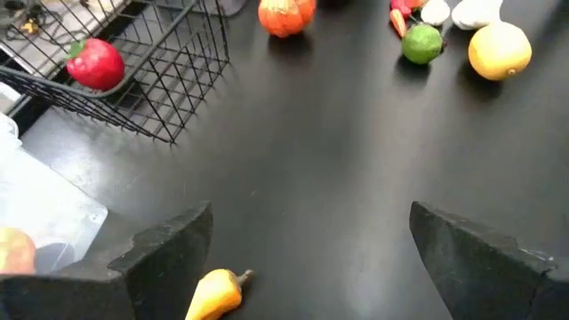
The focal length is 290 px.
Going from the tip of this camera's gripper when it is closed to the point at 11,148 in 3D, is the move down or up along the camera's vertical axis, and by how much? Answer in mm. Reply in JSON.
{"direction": "up", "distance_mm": 29}

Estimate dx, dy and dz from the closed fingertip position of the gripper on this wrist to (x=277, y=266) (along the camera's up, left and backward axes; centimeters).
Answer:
(-8.3, 1.9, -17.2)

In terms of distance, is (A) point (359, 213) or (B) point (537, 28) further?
(B) point (537, 28)

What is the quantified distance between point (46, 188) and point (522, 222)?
0.44 m

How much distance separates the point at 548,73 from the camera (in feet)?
1.18

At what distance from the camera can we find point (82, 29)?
20.04 inches

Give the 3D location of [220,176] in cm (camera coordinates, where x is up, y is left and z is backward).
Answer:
(-1.6, 7.8, -33.9)

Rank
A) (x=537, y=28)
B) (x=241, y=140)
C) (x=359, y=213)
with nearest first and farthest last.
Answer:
(x=359, y=213)
(x=241, y=140)
(x=537, y=28)

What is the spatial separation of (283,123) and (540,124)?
29.9 cm

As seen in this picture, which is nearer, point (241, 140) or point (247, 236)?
point (247, 236)

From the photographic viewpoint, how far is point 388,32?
429 millimetres

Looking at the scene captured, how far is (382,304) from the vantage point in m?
0.26

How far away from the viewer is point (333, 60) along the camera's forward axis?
1.352ft

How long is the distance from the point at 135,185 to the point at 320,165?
22.3 cm

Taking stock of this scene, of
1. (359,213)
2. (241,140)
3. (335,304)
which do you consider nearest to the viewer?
(335,304)

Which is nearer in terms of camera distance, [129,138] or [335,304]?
[335,304]

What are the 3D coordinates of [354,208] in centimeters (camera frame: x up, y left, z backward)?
(-4.8, -7.0, -30.2)

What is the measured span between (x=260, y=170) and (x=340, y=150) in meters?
0.10

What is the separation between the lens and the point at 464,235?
7.7cm

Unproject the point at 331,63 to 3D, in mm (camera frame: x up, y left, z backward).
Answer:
(141, -63, -410)

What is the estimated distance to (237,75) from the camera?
419mm

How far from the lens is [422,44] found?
0.36m

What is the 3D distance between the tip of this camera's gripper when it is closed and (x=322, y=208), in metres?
0.20

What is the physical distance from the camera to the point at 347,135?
34.8cm

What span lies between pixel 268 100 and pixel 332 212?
17.6 cm

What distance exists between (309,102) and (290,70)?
0.07m

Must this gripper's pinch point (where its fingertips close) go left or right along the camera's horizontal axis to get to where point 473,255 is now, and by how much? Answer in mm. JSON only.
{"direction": "right", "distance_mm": 38}
